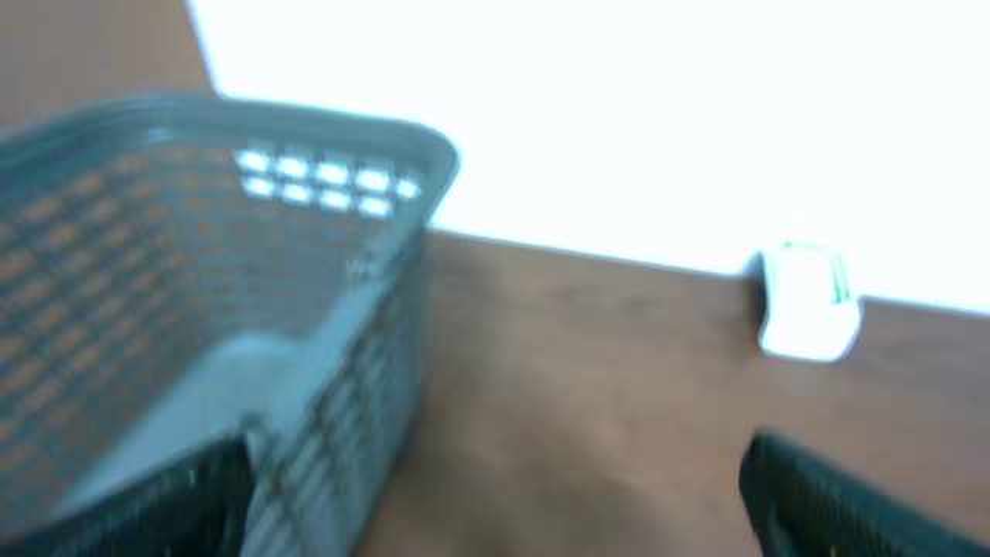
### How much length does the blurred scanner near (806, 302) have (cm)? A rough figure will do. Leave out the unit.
13

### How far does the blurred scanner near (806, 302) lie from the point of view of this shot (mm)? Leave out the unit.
537

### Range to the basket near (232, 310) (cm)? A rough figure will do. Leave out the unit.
51

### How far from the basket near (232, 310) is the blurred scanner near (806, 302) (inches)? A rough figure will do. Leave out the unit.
24

